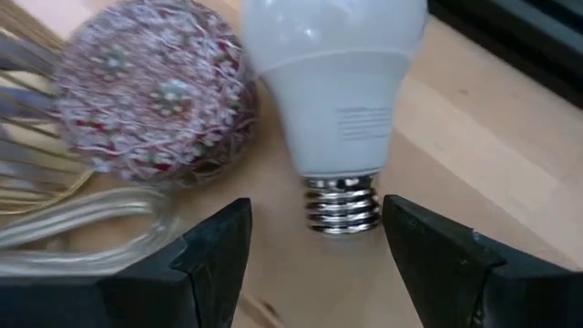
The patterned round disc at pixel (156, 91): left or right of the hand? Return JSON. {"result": "left"}
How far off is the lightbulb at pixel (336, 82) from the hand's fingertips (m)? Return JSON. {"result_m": 0.051}
